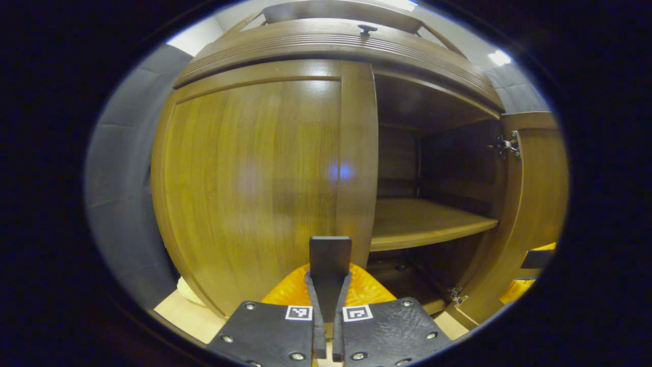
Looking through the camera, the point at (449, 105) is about eighteen centimetres away.
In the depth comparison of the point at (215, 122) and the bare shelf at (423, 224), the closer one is the point at (215, 122).
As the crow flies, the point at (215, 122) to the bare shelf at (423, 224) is thirty-three centimetres.
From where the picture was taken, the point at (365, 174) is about fourteen centimetres away.
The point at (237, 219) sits fourteen centimetres from the camera.
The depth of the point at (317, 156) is fourteen centimetres.
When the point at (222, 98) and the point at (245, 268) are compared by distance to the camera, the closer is the point at (222, 98).
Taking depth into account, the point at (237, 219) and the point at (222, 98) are fifteen centimetres apart.
